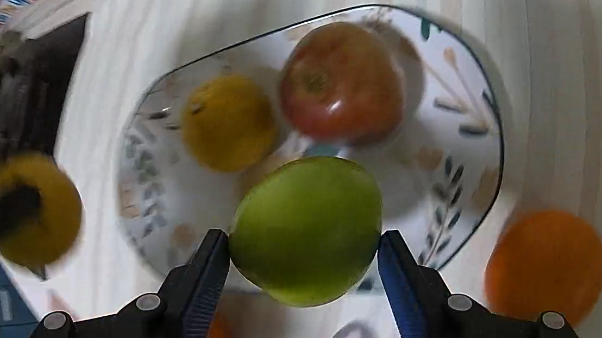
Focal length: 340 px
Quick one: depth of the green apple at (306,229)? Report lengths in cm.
10.6 cm

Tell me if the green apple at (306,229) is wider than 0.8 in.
yes

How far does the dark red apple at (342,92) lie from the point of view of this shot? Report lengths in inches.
5.7 in

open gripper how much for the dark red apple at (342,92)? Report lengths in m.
0.057 m

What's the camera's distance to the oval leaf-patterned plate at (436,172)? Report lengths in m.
0.170 m

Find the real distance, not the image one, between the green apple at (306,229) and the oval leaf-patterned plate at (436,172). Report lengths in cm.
9.6 cm

